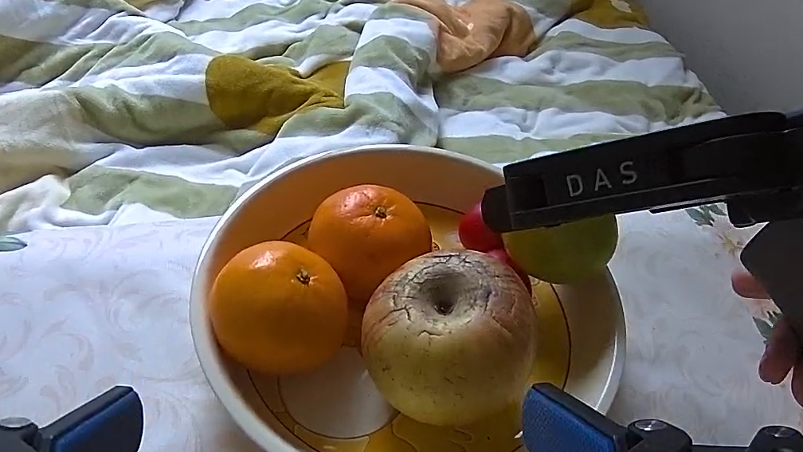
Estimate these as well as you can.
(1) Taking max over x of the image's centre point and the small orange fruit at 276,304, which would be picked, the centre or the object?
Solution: the centre
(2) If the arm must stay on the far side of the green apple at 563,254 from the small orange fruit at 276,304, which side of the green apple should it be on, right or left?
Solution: right
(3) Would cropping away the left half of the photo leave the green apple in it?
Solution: yes
